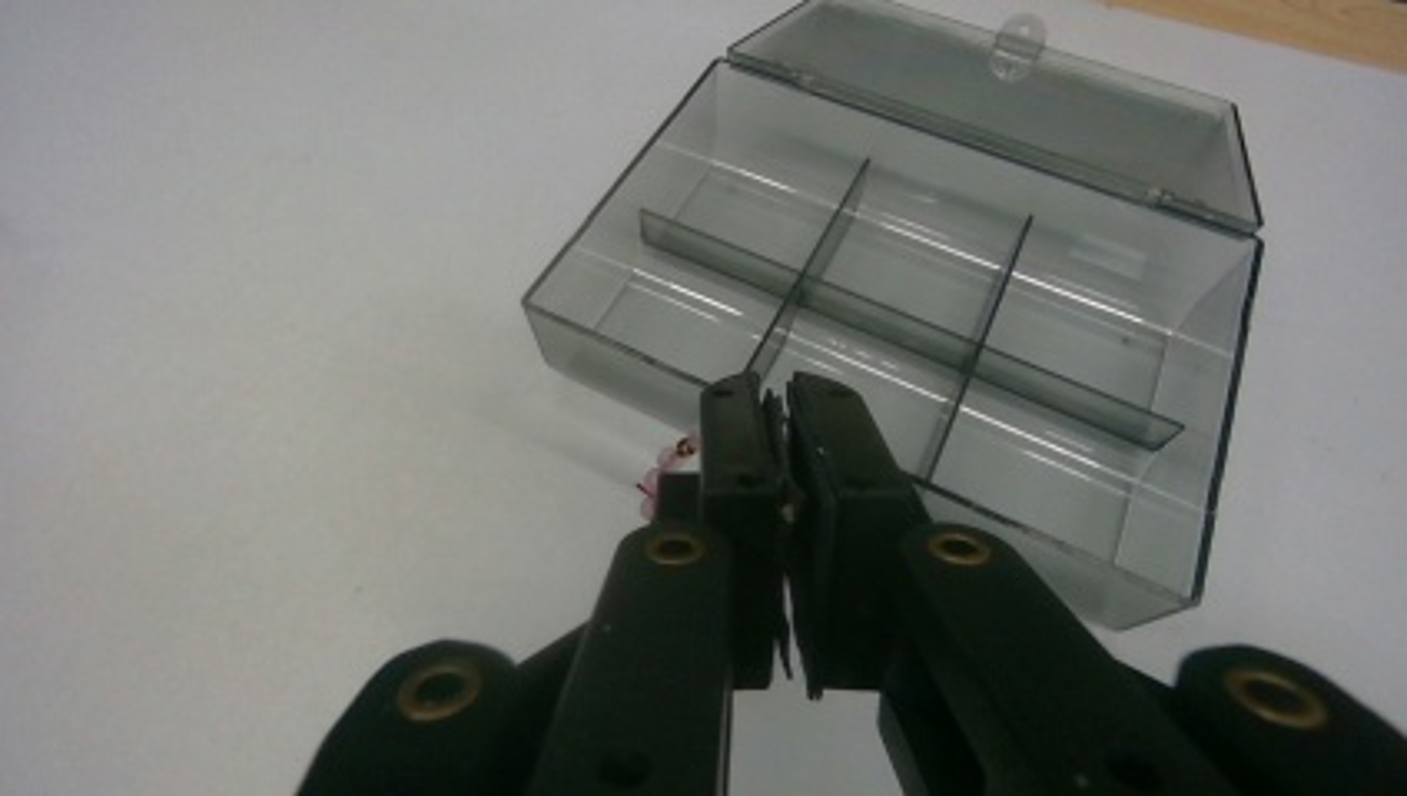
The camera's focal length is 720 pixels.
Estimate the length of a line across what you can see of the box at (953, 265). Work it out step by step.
Physical span ≈ 18.4 cm
Edges: (662, 129), (1234, 396)
Span in the image = sqrt((1234 - 662)^2 + (396 - 129)^2) = 631 px
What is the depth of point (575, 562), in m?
0.210
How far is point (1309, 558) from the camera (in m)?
0.210
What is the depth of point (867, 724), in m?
0.189
